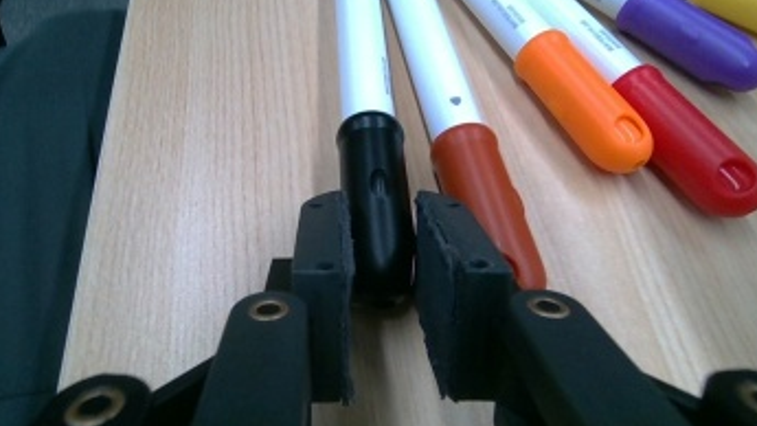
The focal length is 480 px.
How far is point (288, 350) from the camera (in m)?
0.060
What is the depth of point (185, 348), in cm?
10.1
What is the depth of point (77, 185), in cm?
20.2
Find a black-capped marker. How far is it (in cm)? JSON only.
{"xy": [369, 137], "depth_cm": 10.3}
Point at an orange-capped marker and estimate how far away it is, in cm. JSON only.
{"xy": [470, 167], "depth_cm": 10.1}
